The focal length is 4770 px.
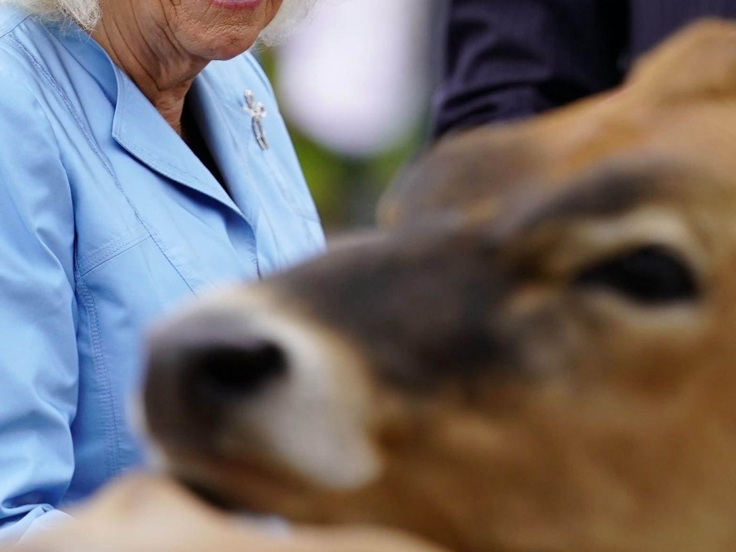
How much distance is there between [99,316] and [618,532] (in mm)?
1789

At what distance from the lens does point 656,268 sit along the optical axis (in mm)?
4149

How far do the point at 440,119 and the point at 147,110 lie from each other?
1489 mm

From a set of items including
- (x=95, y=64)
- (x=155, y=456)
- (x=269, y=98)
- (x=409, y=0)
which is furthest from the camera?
(x=409, y=0)

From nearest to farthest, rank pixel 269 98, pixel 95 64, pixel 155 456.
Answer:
pixel 155 456, pixel 95 64, pixel 269 98

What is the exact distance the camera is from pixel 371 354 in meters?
3.94

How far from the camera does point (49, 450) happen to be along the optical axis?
546 cm

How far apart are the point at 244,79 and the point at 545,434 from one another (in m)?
3.27

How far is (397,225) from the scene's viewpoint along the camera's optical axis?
4.35m

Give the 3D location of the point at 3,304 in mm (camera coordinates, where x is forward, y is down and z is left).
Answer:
(5503, 32, 420)

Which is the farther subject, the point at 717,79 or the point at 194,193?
the point at 194,193

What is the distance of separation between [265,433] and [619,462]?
409 mm

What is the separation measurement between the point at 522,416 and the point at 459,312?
0.10m

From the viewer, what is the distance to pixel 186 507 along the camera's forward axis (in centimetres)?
342

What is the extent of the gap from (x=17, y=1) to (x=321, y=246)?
811 millimetres

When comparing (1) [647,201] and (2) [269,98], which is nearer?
(1) [647,201]

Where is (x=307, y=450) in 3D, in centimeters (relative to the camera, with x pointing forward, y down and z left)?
(381, 14, 5)

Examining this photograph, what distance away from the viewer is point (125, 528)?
10.6 ft

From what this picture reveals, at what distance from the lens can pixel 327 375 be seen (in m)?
3.85

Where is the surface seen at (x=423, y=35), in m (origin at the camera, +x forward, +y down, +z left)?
(17.12, -0.86, -0.20)

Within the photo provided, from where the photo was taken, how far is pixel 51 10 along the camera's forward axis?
6119 mm

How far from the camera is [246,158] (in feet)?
22.3
